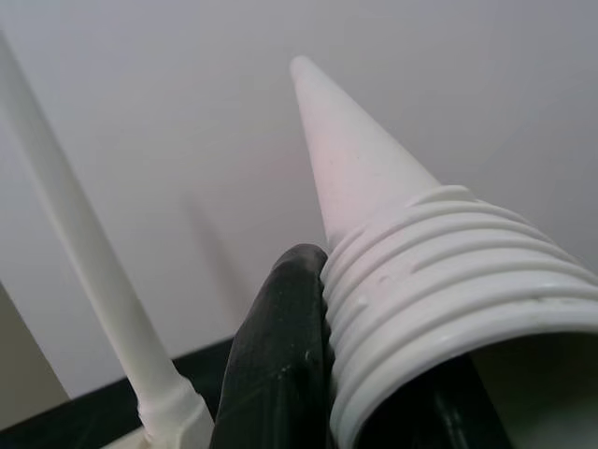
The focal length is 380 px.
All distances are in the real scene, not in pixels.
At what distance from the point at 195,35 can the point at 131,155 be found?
149 millimetres

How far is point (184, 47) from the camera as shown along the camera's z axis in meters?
0.395

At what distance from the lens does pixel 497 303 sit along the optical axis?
0.198 feet

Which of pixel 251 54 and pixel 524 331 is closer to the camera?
pixel 524 331

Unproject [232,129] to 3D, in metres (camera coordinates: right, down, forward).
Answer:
(-0.074, -0.099, 0.418)

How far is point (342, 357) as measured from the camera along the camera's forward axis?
6.3 centimetres

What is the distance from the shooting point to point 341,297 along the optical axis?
0.063m

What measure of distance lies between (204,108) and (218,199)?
0.329 feet

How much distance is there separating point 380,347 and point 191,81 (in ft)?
1.329

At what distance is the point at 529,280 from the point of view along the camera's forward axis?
6.3cm

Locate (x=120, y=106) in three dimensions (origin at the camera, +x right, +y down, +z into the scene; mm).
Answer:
(-197, -124, 416)

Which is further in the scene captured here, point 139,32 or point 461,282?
point 139,32

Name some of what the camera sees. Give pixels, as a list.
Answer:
- white tapered table leg (374,206)

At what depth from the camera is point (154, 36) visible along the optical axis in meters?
0.391

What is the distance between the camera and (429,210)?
0.062 meters

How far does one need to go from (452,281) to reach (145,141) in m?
0.425

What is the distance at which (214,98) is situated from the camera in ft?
1.351
